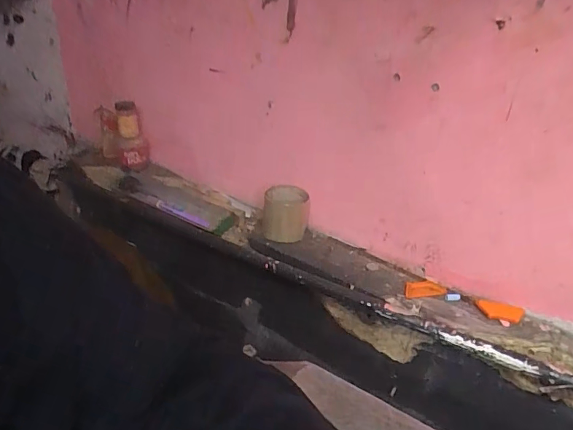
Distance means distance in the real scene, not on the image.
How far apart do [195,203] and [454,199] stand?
1.948 feet

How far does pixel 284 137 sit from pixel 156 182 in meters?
0.384

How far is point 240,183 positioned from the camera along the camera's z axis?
3.882ft

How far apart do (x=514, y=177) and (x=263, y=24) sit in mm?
543

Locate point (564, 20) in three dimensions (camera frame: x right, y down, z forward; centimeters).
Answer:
(35.5, -24.8, 55.0)

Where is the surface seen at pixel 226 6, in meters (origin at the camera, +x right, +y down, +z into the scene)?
(-0.118, -0.414, 0.857)

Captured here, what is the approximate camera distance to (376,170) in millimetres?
859

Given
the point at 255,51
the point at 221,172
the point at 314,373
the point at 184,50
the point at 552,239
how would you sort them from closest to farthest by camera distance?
the point at 314,373 < the point at 552,239 < the point at 255,51 < the point at 184,50 < the point at 221,172

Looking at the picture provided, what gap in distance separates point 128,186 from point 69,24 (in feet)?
1.718

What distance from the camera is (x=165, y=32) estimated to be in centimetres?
104.0

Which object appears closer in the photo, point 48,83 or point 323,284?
point 323,284

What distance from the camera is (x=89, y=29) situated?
1220 mm

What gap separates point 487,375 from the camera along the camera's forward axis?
0.664m

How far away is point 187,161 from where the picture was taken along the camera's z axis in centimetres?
127.3

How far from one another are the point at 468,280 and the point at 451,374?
0.161 m

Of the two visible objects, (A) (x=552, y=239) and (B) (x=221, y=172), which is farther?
(B) (x=221, y=172)

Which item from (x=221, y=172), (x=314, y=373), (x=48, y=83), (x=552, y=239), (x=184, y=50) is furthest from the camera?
(x=48, y=83)

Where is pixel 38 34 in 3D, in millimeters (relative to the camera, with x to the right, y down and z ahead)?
(-769, -562, 1340)

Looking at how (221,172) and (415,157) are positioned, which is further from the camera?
(221,172)

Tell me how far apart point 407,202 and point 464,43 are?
0.296 metres

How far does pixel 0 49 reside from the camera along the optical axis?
4.835 ft

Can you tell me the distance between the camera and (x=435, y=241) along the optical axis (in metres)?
0.768

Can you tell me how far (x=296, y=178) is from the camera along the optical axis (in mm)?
1063
